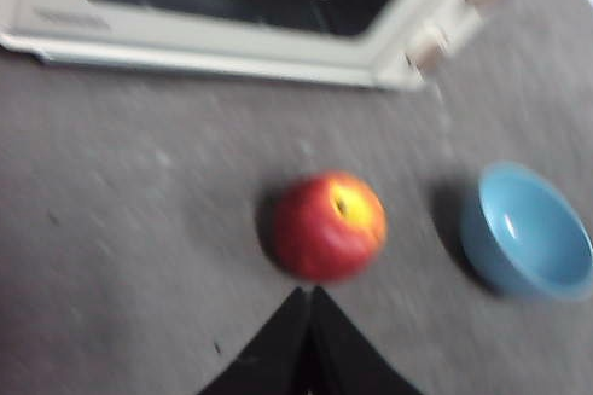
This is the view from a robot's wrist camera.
Operator: In this image, how far are the gripper's fingertips from the blue bowl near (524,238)?
Robot: About 43.5 centimetres.
Operator: The apple — left of the gripper or not? (Y/N)
Robot: N.
Operator: How much more must the gripper move forward for its fingers to be level with the apple?
Robot: About 21.1 centimetres.
